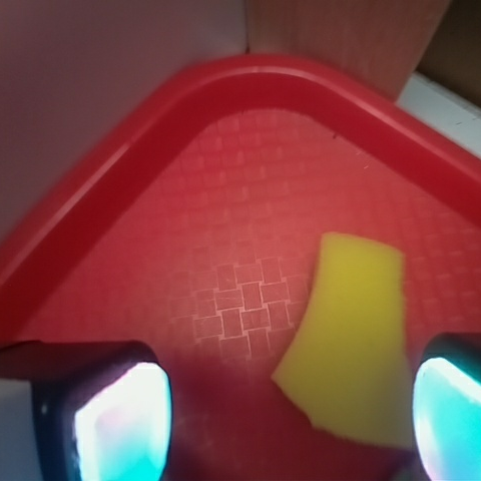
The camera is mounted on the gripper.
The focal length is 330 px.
Prompt: To grasp the sponge, what opening width is needed (centimetres)? Answer in JSON.
Response: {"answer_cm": 3.2}

Prompt: Please estimate the real-world length of the sponge, taking its longest visible dimension. Use centimetres. Answer in JSON.
Response: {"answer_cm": 5.7}

Prompt: Find the depth of the sponge. Use centimetres. Answer in JSON.
Response: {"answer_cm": 9.2}

